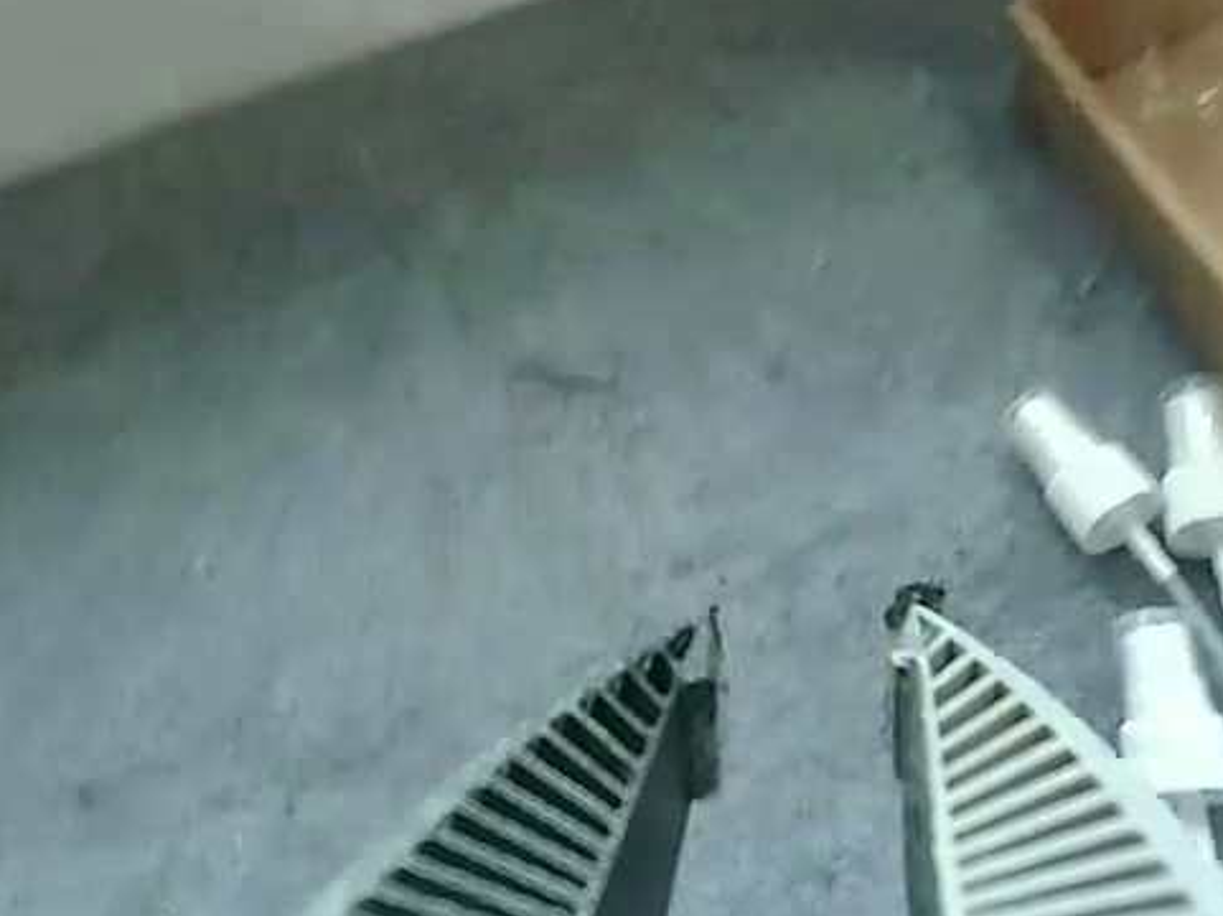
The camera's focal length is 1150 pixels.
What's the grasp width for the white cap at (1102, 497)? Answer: About 2.0 centimeters.
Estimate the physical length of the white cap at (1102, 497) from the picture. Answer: About 4.3 centimeters.
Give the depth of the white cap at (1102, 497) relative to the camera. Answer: About 27.0 centimeters.
